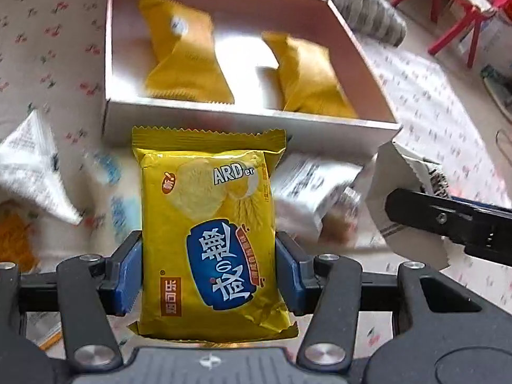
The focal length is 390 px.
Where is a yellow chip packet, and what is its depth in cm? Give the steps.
Position in the image: (207, 201)
Opposite edges: (142, 235), (274, 233)
Span in the image = sqrt((274 - 142)^2 + (235 - 233)^2) = 132 px
Physical span: about 4.8 cm
Distance = focal length * physical span / span in the image = 390 * 4.8 / 132 = 14.2 cm
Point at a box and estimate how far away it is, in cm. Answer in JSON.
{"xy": [245, 7], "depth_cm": 41.2}
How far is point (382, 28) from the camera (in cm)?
50.5
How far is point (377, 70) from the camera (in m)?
0.453
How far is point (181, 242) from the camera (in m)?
0.138
